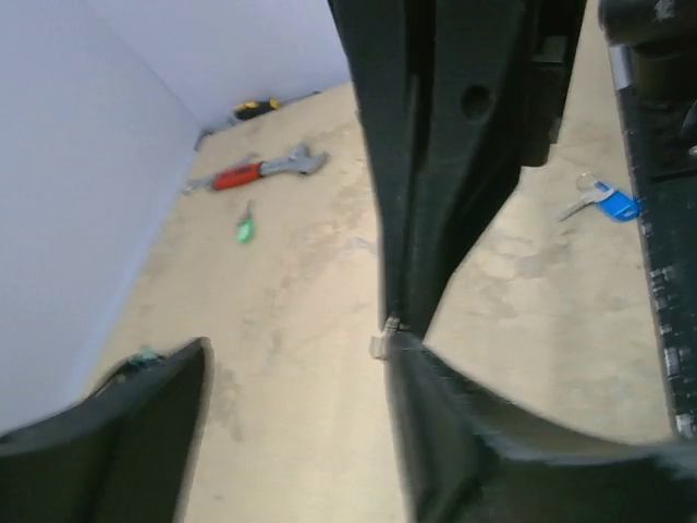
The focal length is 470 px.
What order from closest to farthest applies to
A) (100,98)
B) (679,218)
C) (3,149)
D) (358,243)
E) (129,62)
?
(679,218) < (358,243) < (3,149) < (100,98) < (129,62)

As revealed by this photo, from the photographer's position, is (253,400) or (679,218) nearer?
(679,218)

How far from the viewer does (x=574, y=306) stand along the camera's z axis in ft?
1.240

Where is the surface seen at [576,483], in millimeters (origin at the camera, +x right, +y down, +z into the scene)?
(24, 23, 50)

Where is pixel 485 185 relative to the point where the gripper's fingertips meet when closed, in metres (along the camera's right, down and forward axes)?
(0.056, -0.049, 0.001)

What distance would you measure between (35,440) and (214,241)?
65.7 centimetres

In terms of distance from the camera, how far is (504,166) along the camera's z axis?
153 mm

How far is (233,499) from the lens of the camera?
0.433 m

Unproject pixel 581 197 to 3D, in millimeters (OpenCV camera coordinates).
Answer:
(210, -57, 430)

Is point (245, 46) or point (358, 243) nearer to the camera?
point (358, 243)

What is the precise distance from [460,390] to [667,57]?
0.396m

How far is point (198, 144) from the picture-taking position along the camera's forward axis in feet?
3.163

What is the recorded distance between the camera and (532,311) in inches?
15.48

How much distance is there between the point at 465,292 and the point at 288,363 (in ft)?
0.651

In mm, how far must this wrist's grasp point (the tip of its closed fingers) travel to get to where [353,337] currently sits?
326

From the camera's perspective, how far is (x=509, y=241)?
0.442 metres

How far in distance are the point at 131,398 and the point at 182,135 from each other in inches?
37.08

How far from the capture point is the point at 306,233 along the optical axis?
1.966 feet

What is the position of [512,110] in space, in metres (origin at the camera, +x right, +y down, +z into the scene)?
(0.045, -0.042, 0.132)

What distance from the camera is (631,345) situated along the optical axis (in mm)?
342

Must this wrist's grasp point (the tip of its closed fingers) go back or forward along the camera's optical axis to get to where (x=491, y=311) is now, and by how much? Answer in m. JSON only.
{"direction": "forward", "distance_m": 0.264}

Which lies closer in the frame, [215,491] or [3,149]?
[215,491]

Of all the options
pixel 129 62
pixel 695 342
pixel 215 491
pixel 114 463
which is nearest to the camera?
pixel 114 463

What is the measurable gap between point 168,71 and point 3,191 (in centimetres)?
39.0

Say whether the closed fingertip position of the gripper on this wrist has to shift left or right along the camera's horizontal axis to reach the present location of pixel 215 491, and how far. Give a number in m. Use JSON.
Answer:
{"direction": "left", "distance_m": 0.117}

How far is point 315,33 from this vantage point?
76.6 cm

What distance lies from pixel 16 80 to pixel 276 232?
1.518 ft
